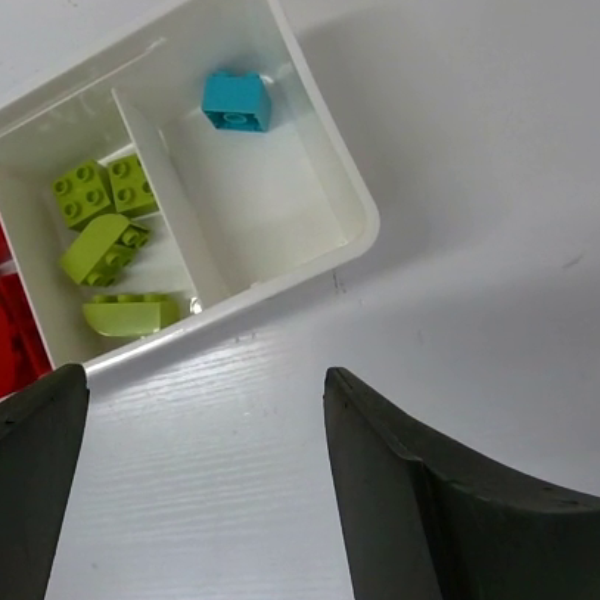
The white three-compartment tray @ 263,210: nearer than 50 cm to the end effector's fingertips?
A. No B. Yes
B
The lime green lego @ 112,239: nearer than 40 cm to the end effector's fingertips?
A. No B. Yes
B
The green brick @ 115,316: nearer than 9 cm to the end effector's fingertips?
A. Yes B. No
B
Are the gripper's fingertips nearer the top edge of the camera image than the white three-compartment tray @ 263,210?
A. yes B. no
B
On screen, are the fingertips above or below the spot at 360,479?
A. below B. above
B
